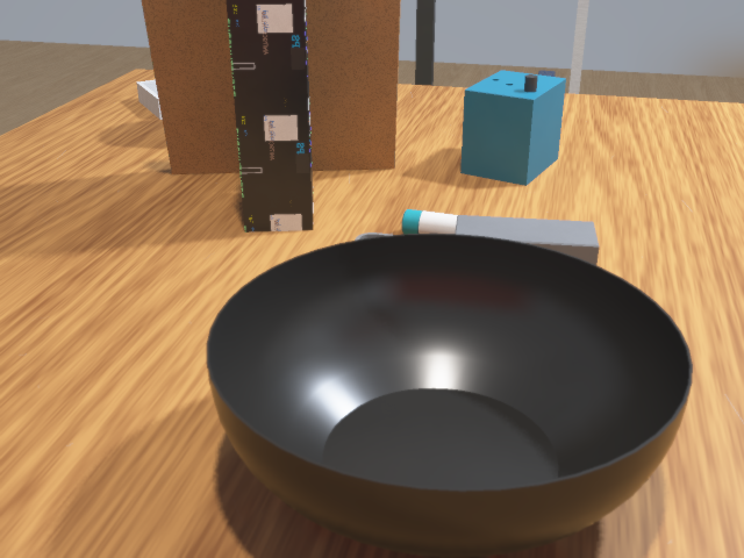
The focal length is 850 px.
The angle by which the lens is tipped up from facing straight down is 63°.
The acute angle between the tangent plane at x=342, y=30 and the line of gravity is 14°.
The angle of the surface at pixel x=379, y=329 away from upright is 42°.
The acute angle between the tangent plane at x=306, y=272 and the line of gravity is 5°.
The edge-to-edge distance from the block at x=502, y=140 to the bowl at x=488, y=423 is 236 mm.
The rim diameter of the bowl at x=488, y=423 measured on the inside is 175 mm.
